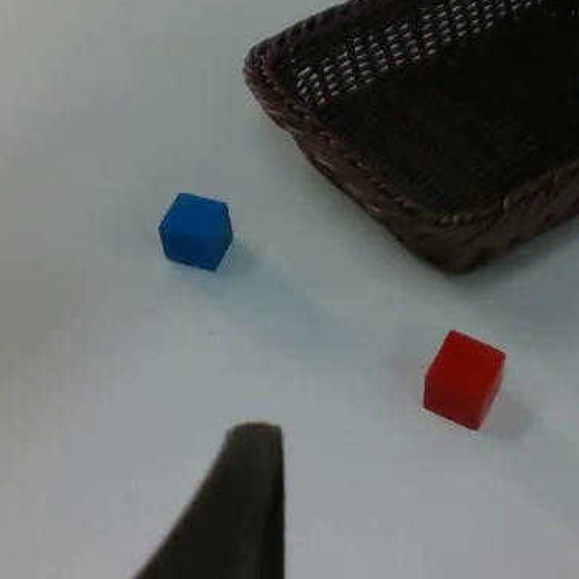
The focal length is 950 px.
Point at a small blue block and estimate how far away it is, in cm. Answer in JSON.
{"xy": [195, 228], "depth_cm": 50.0}
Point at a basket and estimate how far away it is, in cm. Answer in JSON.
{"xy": [427, 92], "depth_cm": 59.3}
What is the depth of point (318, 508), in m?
0.42
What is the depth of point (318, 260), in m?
0.52
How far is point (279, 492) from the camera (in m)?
0.10
